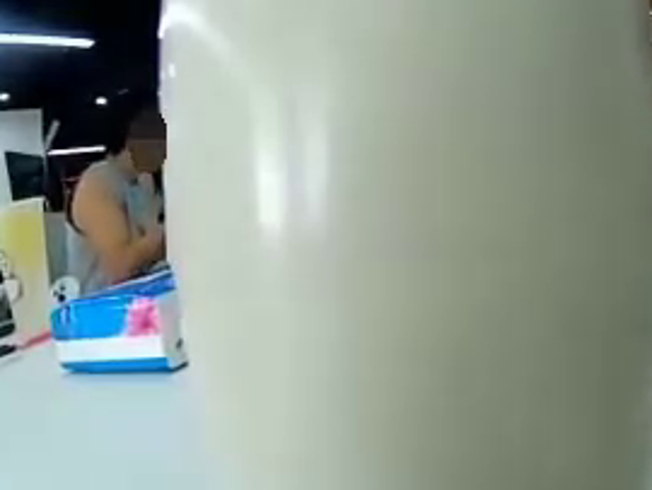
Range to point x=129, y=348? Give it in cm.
39.3 centimetres
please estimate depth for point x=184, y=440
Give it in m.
0.249 metres
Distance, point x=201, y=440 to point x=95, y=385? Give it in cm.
18.0 centimetres
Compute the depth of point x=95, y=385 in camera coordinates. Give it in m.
0.375 metres
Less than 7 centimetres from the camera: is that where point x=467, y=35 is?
yes
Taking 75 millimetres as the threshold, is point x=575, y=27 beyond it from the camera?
no
